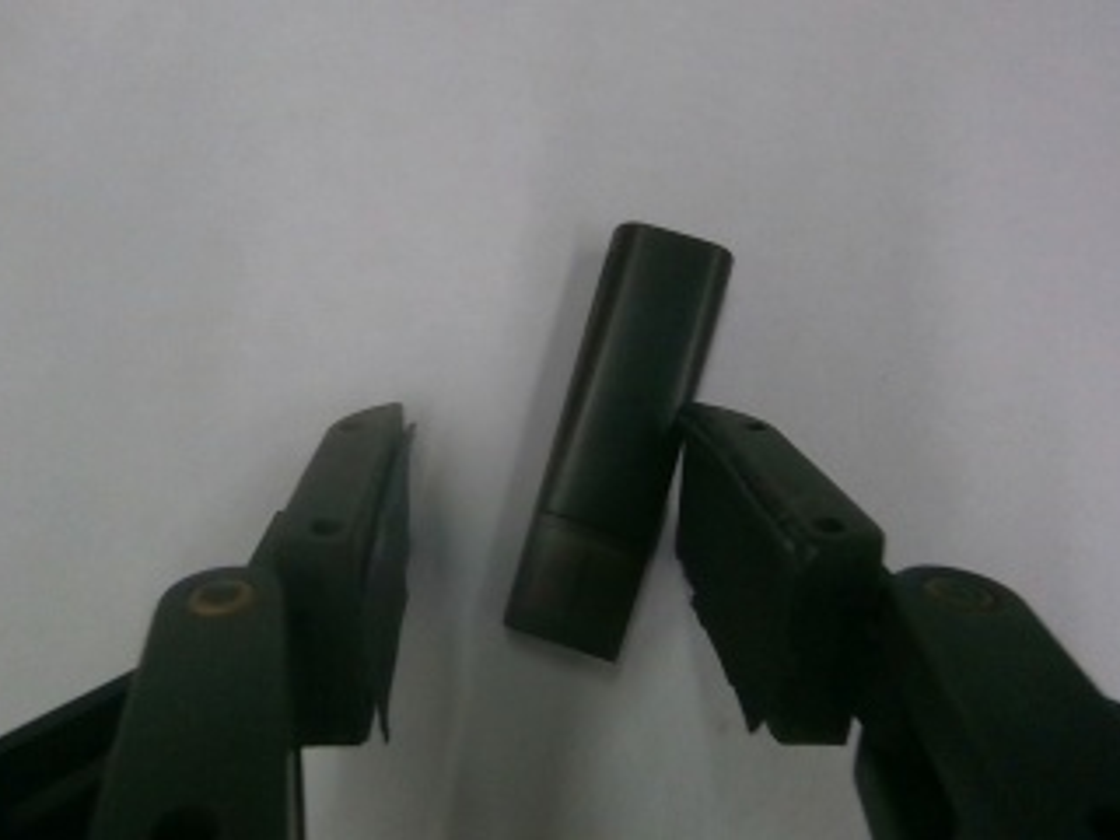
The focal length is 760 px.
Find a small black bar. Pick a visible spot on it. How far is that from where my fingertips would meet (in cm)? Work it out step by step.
Where the fingertips would meet: at (537, 470), depth ≈ 11.4 cm
Small black bar: at (621, 435), depth ≈ 10.7 cm
Forward = object depth - fingertip depth = 10.7 - 11.4 = -0.7 cm
Right of the fingertips ≈ 1.1 cm
Down from the fingertips ≈ -0.5 cm
Total distance = √(forward² + right² + down²) = √((-0.7)² + 1.1² + (-0.5)²) = 1.4 cm
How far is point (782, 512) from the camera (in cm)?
7.2
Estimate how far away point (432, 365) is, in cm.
11.9
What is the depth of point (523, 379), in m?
0.119
